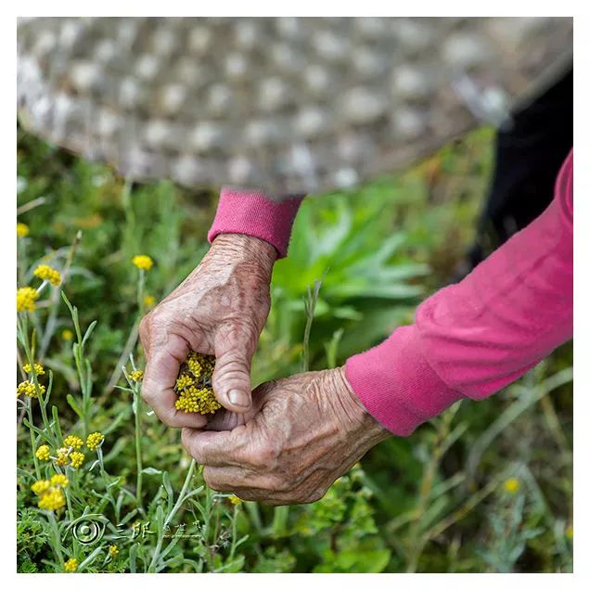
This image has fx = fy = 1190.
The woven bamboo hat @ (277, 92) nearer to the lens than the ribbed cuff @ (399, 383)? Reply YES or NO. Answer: YES.
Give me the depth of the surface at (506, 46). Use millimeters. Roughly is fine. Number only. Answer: 704
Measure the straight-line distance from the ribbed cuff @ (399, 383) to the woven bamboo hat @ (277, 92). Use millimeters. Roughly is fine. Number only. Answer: 357
